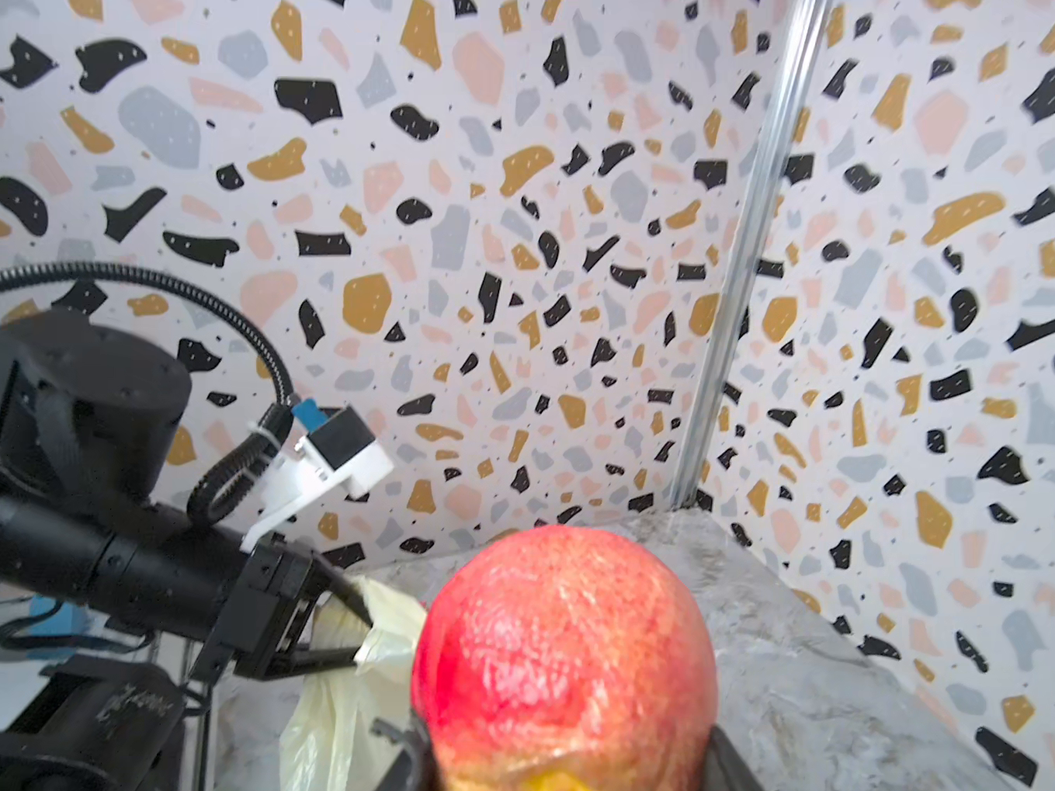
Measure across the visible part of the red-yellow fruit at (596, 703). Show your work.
Physical size ≈ 4.8 cm
Edge pixels: (434, 749), (715, 671)
Size in pixels = √((715 − 434)² + (749 − 671)²) = 292 px
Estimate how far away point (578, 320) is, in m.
0.727
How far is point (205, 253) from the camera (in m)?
0.509
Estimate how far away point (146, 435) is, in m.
0.231
